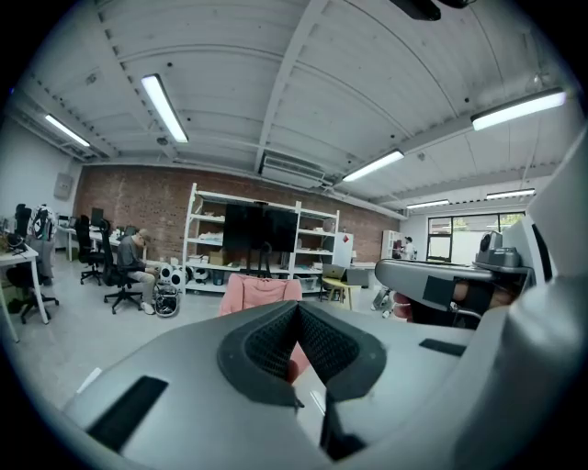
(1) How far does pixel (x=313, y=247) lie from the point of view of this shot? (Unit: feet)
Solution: 11.2
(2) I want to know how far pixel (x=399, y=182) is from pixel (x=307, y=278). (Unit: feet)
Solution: 10.0
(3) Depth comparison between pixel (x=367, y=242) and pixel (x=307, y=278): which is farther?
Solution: pixel (x=367, y=242)
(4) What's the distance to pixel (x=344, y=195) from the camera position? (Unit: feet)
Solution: 10.8
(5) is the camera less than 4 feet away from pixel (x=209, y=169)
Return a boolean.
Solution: False
